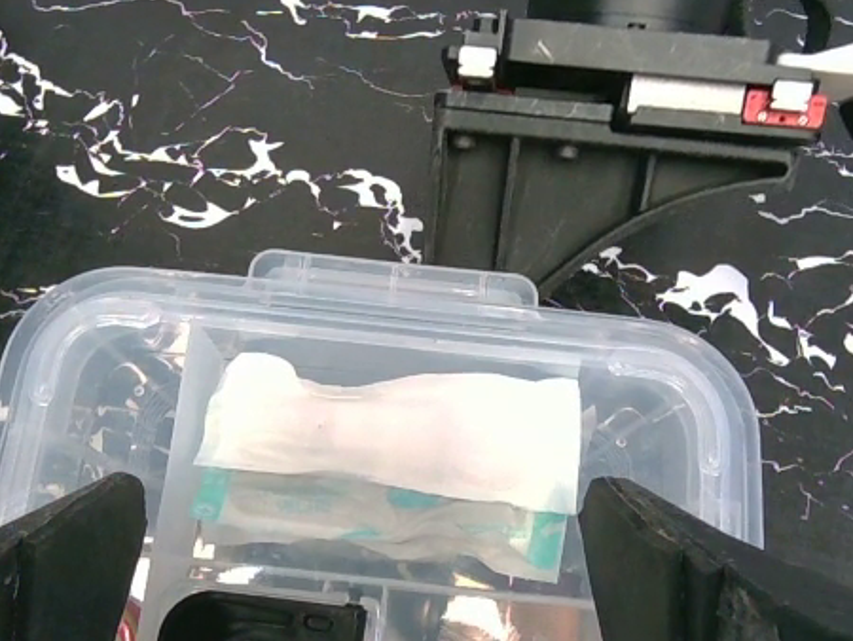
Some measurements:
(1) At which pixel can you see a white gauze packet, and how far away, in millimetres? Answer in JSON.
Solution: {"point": [393, 435], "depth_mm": 168}
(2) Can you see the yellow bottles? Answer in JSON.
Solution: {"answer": false}
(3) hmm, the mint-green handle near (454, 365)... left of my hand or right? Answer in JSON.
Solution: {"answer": null}
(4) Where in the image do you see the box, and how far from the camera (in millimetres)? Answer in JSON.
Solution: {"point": [687, 380], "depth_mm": 165}
